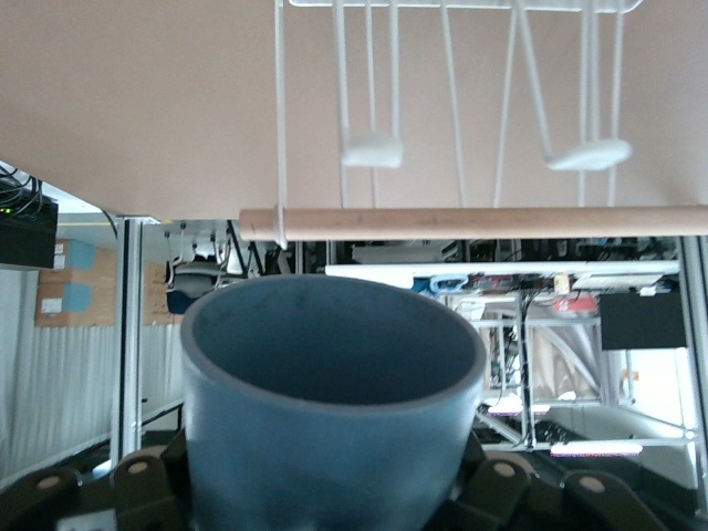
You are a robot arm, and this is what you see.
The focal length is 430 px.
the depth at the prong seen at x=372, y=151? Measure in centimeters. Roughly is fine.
15
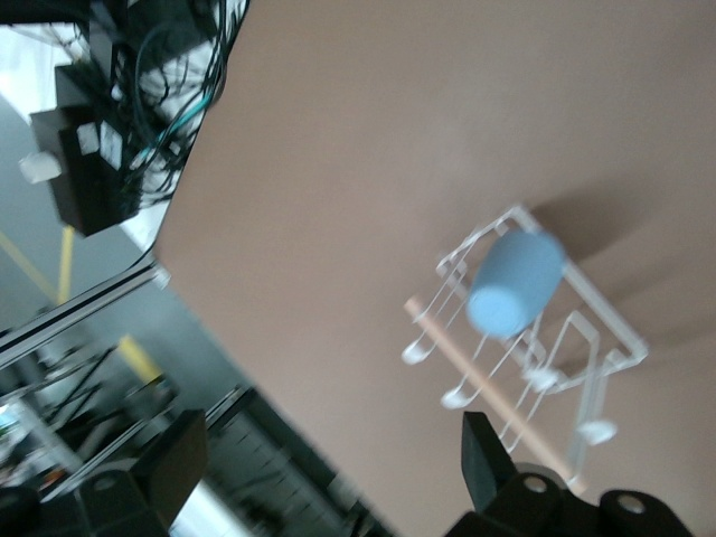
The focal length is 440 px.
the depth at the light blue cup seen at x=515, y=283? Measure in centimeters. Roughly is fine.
37
